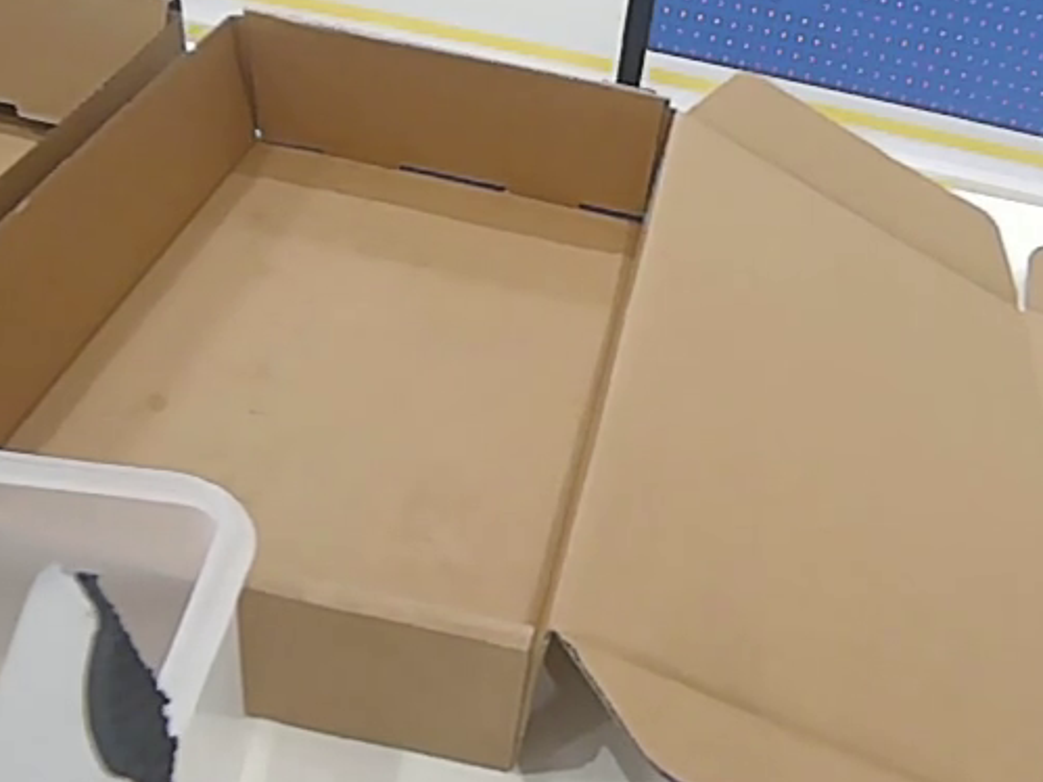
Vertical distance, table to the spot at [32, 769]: 190 millimeters
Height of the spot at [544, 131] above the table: 37 millimeters
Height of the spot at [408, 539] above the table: 0 millimeters
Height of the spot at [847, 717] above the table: 39 millimeters
